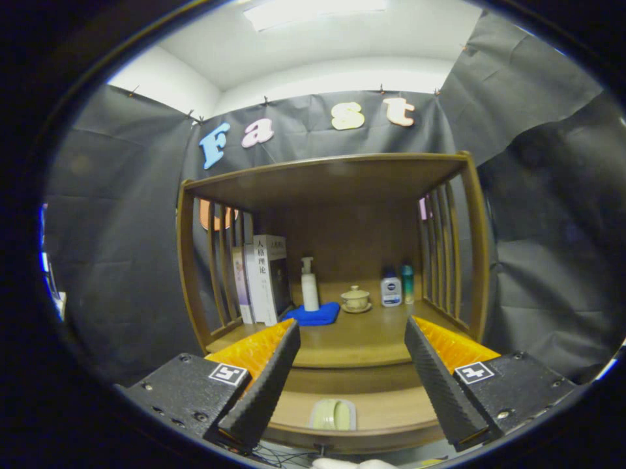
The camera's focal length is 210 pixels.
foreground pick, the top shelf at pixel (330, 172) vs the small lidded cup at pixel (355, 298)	The top shelf
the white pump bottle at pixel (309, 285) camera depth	601 mm
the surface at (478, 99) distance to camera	513 mm
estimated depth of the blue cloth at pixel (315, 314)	515 mm
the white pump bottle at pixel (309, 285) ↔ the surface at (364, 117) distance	1086 mm
